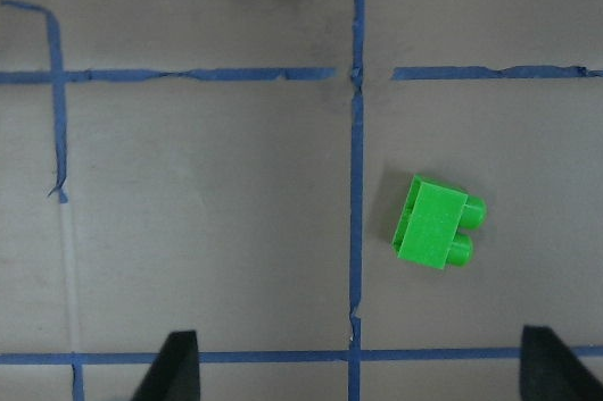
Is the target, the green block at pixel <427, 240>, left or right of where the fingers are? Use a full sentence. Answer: With the gripper as reference, the green block at pixel <427, 240> sits to the right.
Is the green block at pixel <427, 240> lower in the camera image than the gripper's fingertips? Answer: No.
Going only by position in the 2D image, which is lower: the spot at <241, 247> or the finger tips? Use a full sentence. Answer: In the 2D image, the finger tips appear lower than the spot at <241, 247>.
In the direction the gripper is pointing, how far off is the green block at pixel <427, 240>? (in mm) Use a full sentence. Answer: The forward distance from the fingertips along the approach axis to the green block at pixel <427, 240> is 242 millimeters.
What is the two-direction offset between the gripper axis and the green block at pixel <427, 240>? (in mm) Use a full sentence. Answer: The alignment correction needed for the green block at pixel <427, 240> in the end effector's frame is 71 millimeters right and 38 millimeters down.
